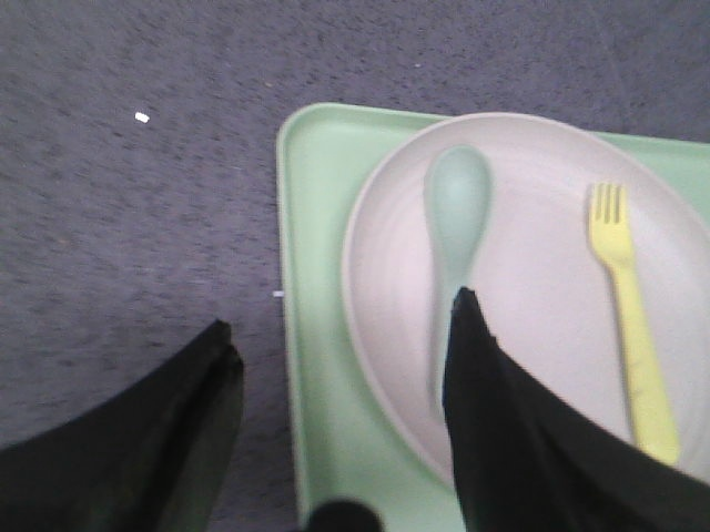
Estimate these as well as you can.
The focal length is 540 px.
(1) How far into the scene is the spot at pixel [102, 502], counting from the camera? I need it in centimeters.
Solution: The camera is 6.3 centimeters from the spot at pixel [102, 502].
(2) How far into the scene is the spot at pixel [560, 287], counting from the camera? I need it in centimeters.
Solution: The camera is 30.8 centimeters from the spot at pixel [560, 287].
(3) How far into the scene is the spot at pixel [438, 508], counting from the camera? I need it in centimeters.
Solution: The camera is 24.1 centimeters from the spot at pixel [438, 508].
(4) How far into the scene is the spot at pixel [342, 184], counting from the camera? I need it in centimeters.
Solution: The camera is 29.9 centimeters from the spot at pixel [342, 184].
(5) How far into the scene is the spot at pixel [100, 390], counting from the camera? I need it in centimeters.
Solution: The camera is 22.8 centimeters from the spot at pixel [100, 390].
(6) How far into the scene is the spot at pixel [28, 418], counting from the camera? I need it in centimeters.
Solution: The camera is 21.7 centimeters from the spot at pixel [28, 418].
